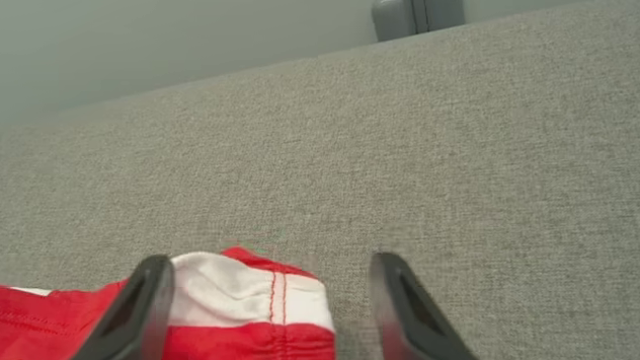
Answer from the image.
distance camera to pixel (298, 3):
59 cm.
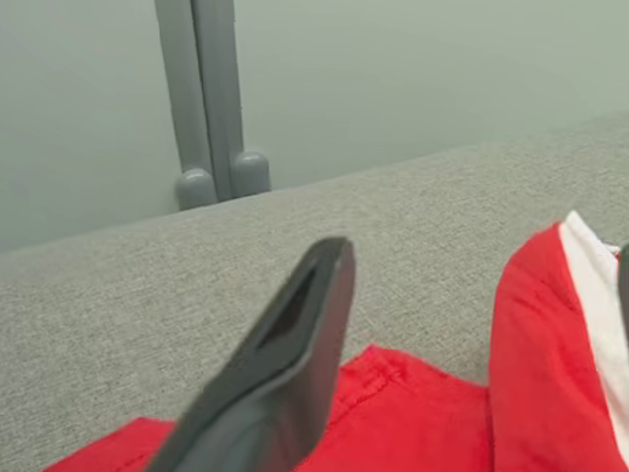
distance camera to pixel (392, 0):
75 cm.
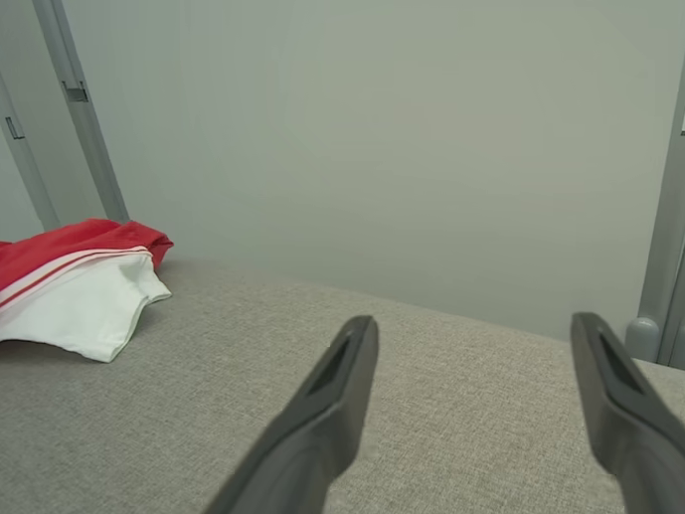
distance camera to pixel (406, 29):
55 cm.
